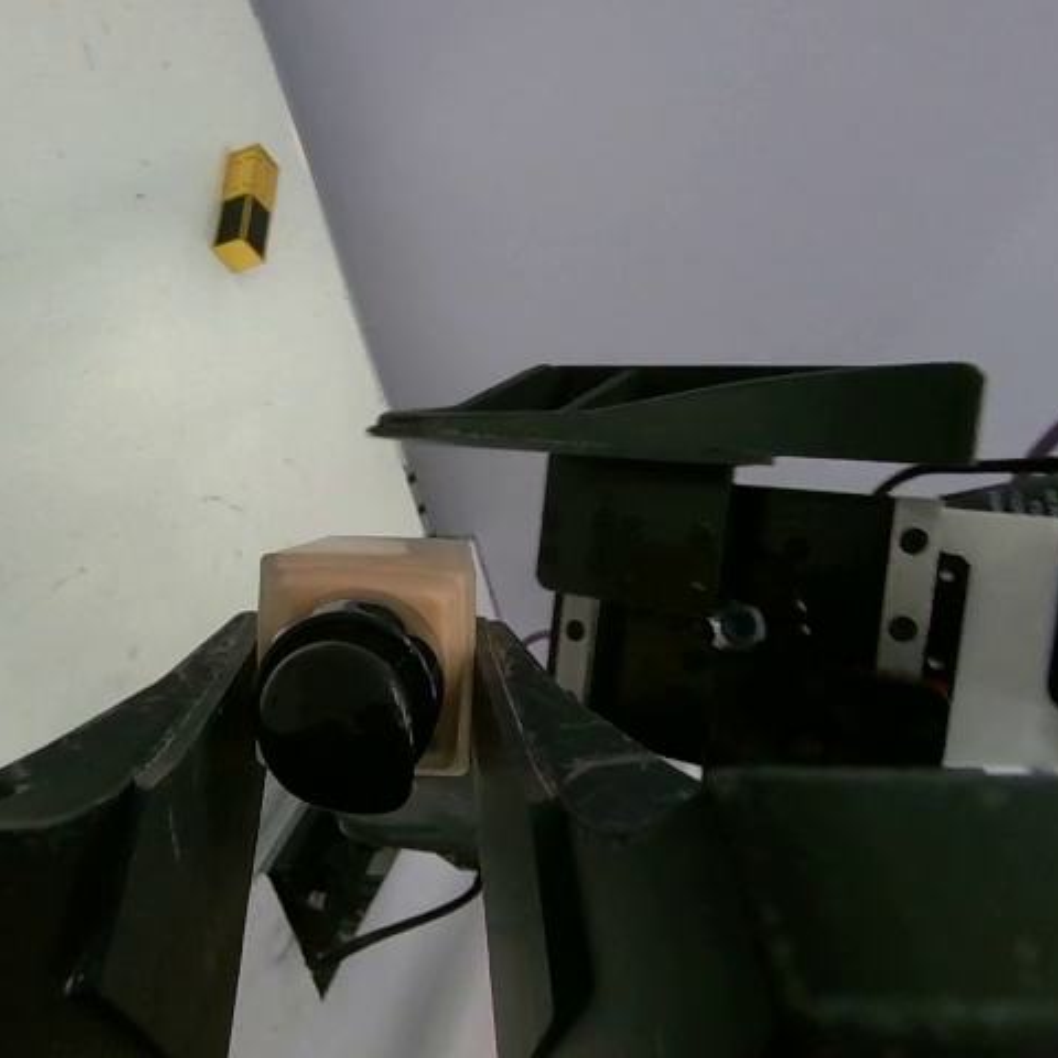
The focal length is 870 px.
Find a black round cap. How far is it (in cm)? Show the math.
Location: (347, 684)
Edge pixels: (349, 605), (349, 812)
Size in the image = 812 - 605 = 207 px
Physical size ~ 2.7 cm
Distance from the camera = focal length * physical size / size in the image = 870 * 2.7 / 207 = 11.3 cm
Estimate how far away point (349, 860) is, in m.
0.54
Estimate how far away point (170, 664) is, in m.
0.43
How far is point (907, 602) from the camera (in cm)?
19.2
